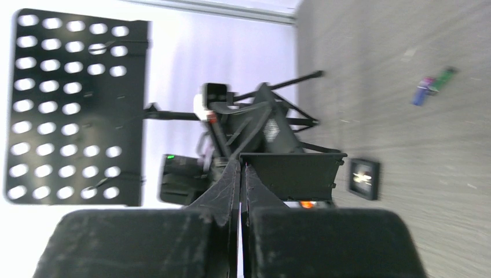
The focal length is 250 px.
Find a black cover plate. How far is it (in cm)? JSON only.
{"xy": [107, 120], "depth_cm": 52.5}
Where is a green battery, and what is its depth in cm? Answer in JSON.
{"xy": [449, 72], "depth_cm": 34.0}
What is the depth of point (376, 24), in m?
0.483
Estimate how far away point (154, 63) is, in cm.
80.3
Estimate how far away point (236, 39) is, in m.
0.858
